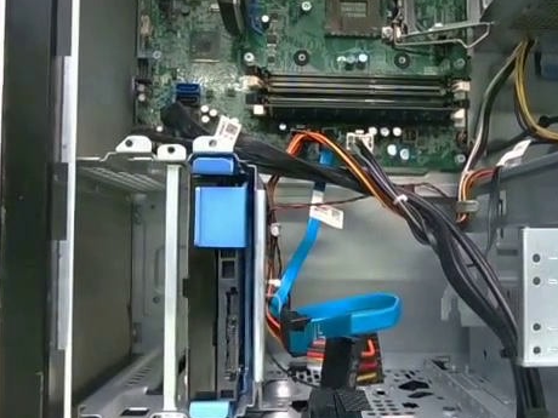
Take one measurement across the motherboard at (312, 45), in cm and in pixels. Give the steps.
Physical size ≈ 24.5 cm
Edges: (138, 37), (469, 53)
Size in pixels = √((469 − 138)² + (53 − 37)²) = 331 px
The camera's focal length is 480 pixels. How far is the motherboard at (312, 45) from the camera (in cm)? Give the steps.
Distance = focal length × physical size ÷ size in pixels = 480 × 24.5 ÷ 331 = 35.5 cm
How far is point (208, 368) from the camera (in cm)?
21.1
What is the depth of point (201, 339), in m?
0.211
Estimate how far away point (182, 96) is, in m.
0.342
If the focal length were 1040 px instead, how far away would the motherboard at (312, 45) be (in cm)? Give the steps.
Distance = focal length × physical size ÷ size in pixels = 1040 × 24.5 ÷ 331 = 77.0 cm
